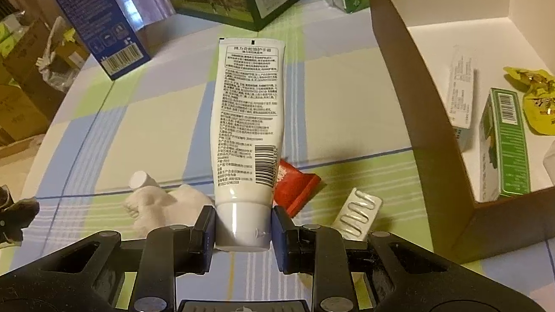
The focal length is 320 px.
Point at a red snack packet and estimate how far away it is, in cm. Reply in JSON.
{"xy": [294, 187], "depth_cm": 29.8}
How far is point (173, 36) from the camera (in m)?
0.617
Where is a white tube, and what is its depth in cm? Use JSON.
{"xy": [256, 148], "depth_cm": 13.7}
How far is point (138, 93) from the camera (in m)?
0.526
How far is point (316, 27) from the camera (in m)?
0.480
